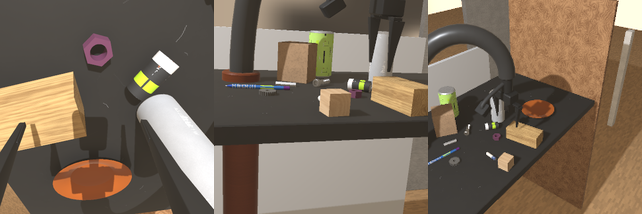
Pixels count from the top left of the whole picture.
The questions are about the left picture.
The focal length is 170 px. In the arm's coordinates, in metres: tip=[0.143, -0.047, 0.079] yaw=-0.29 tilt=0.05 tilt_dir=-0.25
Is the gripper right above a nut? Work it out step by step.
Nut: at (101, 57)
Where the gripper would land: (79, 81)
Error right in the picture ≈ 0.022 m
Error up in the picture ≈ 0.032 m
Picture right, in the arm's axes = (cos(yaw), sin(yaw)) = (cos(-0.29), sin(-0.29)) = (0.958, -0.286)
Picture up, in the arm's axes = (-sin(yaw), cos(yaw)) = (0.286, 0.958)
Move = error right × picture right + error up × picture up = 0.022 × (0.958, -0.286) + 0.032 × (0.286, 0.958) = (0.030, 0.024) m
Goal = tip + move = (0.143, -0.047) + (0.030, 0.024) = (0.173, -0.023) m
Length of the move = √(0.030² + 0.024²) = 0.038 m
Lined up (within 0.02 m)? 0.038 ≥ 0.02, so no
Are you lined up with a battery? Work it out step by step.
Battery: at (152, 76)
Where the gripper would land: (79, 81)
Error right in the picture ≈ 0.071 m
Error up in the picture ≈ 0.016 m
Picture right, in the arm's axes = (cos(yaw), sin(yaw)) = (cos(-0.29), sin(-0.29)) = (0.958, -0.286)
Picture up, in the arm's axes = (-sin(yaw), cos(yaw)) = (0.286, 0.958)
Move = error right × picture right + error up × picture up = 0.071 × (0.958, -0.286) + 0.016 × (0.286, 0.958) = (0.073, -0.005) m
Goal = tip + move = (0.143, -0.047) + (0.073, -0.005) = (0.216, -0.052) m
Length of the move = √(0.073² + (-0.005)²) = 0.073 m
Lined up (within 0.02 m)? 0.073 ≥ 0.02, so no
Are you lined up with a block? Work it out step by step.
Block: at (15, 105)
Where the gripper would land: (79, 81)
Error right in the picture ≈ -0.061 m
Error up in the picture ≈ 0.002 m
Picture right, in the arm's axes = (cos(yaw), sin(yaw)) = (cos(-0.29), sin(-0.29)) = (0.958, -0.286)
Picture up, in the arm's axes = (-sin(yaw), cos(yaw)) = (0.286, 0.958)
Move = error right × picture right + error up × picture up = -0.061 × (0.958, -0.286) + 0.002 × (0.286, 0.958) = (-0.058, 0.019) m
Goal = tip + move = (0.143, -0.047) + (-0.058, 0.019) = (0.085, -0.028) m
Length of the move = √((-0.058)² + 0.019²) = 0.061 m
Lined up (within 0.02 m)? 0.061 ≥ 0.02, so no
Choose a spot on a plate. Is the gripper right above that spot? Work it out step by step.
Plate: at (92, 179)
Where the gripper would land: (79, 81)
Error right in the picture ≈ 0.018 m
Error up in the picture ≈ -0.214 m
Picture right, in the arm's axes = (cos(yaw), sin(yaw)) = (cos(-0.29), sin(-0.29)) = (0.958, -0.286)
Picture up, in the arm's axes = (-sin(yaw), cos(yaw)) = (0.286, 0.958)
Move = error right × picture right + error up × picture up = 0.018 × (0.958, -0.286) + (-0.214) × (0.286, 0.958) = (-0.044, -0.210) m
Goal = tip + move = (0.143, -0.047) + (-0.044, -0.210) = (0.099, -0.257) m
Length of the move = √((-0.044)² + (-0.210)²) = 0.215 m
Lined up (within 0.02 m)? 0.215 ≥ 0.02, so no
